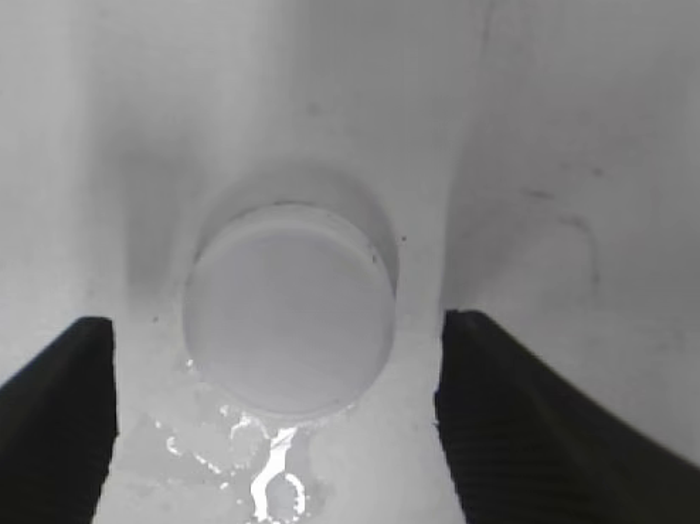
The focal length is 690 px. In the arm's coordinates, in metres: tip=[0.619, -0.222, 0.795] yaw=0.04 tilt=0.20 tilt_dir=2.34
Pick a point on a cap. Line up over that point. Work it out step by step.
Cap: pixel (286, 316)
Spot straight below the gripper: (283, 343)
Error right in the image: about 0.001 m
Error up in the image: about 0.005 m
Image right, in the arm's axes = (cos(yaw), sin(yaw)) = (cos(0.04), sin(0.04)) = (0.999, 0.040)
Image up, in the arm's axes = (-sin(yaw), cos(yaw)) = (-0.040, 0.999)
Move = error right * image right + error up * image up = 0.001 * (0.999, 0.040) + 0.005 * (-0.040, 0.999) = (0.001, 0.005) m
New position = tip + move = (0.619, -0.222) + (0.001, 0.005) = (0.620, -0.217) m
Distance to move = sqrt(0.001^2 + 0.005^2) = 0.005 m
Lined up already (within 0.02 m)? 0.005 < 0.02, so yes
